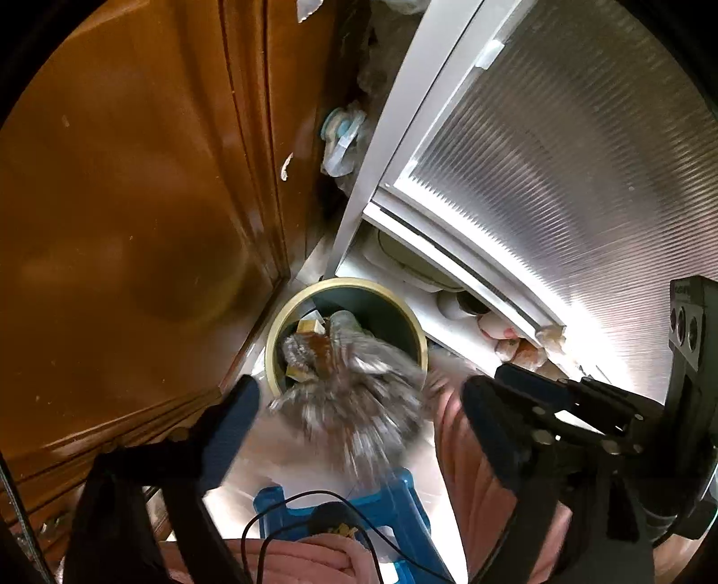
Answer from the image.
Judging from the image, how far is the brown wooden cabinet door at (134, 202) from the ribbed frosted panel at (560, 157)?
Answer:
21.8 centimetres
Compute the norm of the vector from the point at (317, 269) to the blue stool at (382, 502).
Answer:
50.2 centimetres
Please give distance of the point at (155, 391) from the point at (240, 192).
Answer:
18.4 centimetres
